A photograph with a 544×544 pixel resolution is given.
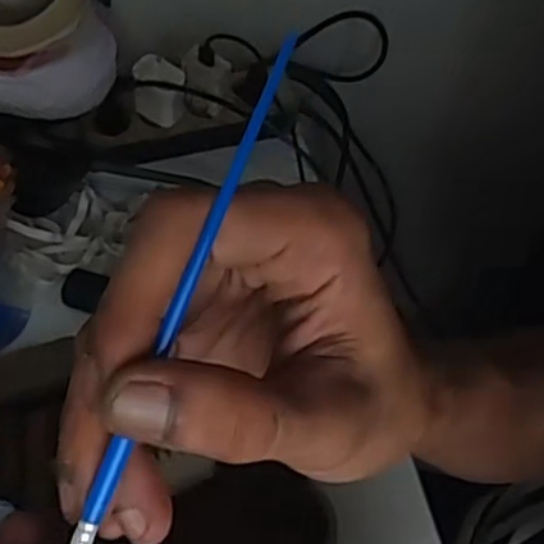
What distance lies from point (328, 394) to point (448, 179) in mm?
882

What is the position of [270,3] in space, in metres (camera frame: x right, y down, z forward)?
(-0.002, -0.254, 0.738)

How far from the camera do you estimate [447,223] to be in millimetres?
1074

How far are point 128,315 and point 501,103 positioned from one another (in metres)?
0.88

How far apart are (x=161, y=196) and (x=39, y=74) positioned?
18.47 inches

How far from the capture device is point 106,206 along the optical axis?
2.246 ft

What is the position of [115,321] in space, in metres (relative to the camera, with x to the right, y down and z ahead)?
(-0.035, 0.011, 0.175)

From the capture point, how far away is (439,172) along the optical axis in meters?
1.03

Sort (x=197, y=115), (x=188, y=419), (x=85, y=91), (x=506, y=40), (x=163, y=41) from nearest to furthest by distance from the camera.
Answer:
(x=188, y=419) → (x=85, y=91) → (x=197, y=115) → (x=163, y=41) → (x=506, y=40)

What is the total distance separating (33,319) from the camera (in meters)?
0.60

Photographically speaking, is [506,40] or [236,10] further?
[506,40]

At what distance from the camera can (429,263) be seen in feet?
3.58

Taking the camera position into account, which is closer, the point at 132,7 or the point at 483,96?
the point at 132,7

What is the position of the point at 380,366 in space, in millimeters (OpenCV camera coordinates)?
(30, 26, 216)

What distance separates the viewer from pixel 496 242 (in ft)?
3.56

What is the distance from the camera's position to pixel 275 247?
0.20 metres

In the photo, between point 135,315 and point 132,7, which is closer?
point 135,315

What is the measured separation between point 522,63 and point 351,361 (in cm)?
81.1

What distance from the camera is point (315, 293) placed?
0.21m

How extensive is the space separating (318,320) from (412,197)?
0.87 meters

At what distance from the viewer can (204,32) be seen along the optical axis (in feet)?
2.54

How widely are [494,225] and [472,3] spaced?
0.35 m

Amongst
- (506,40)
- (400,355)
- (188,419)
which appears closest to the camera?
(188,419)
